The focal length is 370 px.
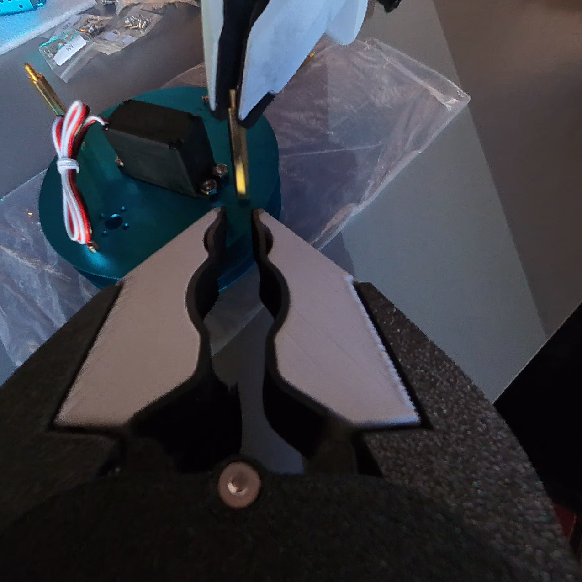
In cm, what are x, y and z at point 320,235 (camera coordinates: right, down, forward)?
(1.4, -3.3, 20.4)

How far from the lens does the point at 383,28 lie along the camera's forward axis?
276 mm

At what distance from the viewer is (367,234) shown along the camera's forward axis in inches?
8.04

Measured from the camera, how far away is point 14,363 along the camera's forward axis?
0.173m

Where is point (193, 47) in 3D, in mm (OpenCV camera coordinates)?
(-81, -201, 271)

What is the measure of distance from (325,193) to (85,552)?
0.644 feet

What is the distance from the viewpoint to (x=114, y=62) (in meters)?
0.264

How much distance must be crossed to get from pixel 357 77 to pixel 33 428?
10.87 inches

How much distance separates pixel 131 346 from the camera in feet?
0.248

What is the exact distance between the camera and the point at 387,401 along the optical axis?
0.073m

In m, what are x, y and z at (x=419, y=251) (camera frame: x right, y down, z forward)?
(0.065, -0.023, 0.201)

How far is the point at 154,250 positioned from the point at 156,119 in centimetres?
5.4

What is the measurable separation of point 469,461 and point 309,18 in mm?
120

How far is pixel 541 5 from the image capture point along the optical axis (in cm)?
28.4

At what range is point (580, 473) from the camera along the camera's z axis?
0.279 m

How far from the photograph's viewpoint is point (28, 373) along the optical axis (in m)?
0.068

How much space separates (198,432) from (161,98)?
172 mm
